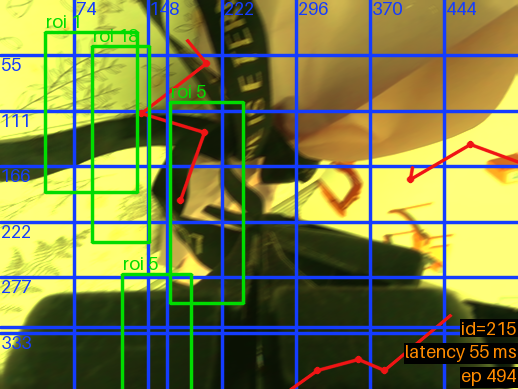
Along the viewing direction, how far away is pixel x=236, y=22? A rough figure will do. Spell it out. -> Thirteen centimetres
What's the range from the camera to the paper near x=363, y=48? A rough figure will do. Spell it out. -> Fourteen centimetres
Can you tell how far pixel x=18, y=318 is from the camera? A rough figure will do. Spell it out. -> Twenty-five centimetres
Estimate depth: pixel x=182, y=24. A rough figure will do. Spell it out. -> Sixteen centimetres
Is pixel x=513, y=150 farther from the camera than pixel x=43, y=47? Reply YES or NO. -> YES
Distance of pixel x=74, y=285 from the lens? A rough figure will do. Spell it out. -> Twenty-seven centimetres
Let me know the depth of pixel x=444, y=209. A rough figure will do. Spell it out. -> Seventy centimetres
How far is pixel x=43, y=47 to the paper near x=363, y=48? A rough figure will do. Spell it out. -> Thirteen centimetres
